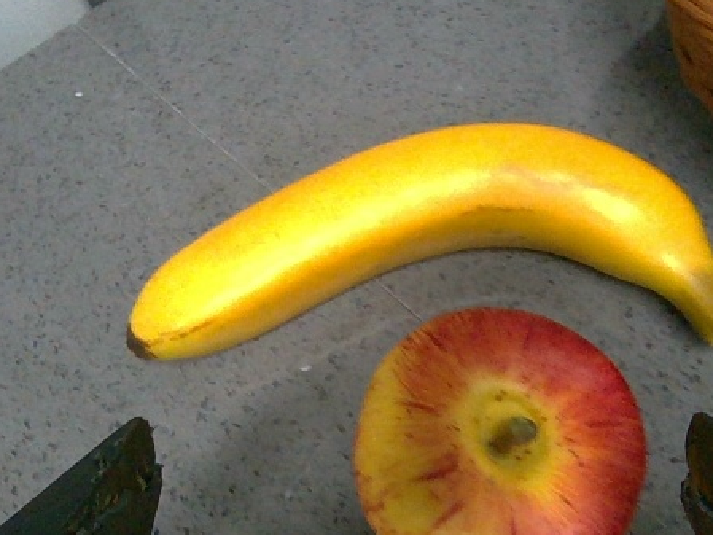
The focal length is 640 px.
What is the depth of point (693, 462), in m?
0.091
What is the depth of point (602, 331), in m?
0.205
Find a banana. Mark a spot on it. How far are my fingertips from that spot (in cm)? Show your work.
Where the fingertips would meet: pixel (405, 425), depth ≈ 10.2 cm
Banana: pixel (486, 185), depth ≈ 19.6 cm
Ahead = object depth - fingertip depth = 19.6 - 10.2 = 9.4 cm
Right of the fingertips ≈ 3.3 cm
Down from the fingertips ≈ -5.4 cm
Total distance = sqrt(ahead^2 + right^2 + down^2) = sqrt(9.4^2 + 3.3^2 + (-5.4)^2) = 11.3 cm
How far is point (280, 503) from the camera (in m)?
0.193
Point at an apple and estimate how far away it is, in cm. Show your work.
Position in the image: (500, 445)
Edges: (354, 453), (645, 453)
Span in the image = 645 - 354 = 291 px
Physical span ≈ 6.2 cm
Distance from the camera = focal length * physical span / span in the image = 640 * 6.2 / 291 = 13.6 cm
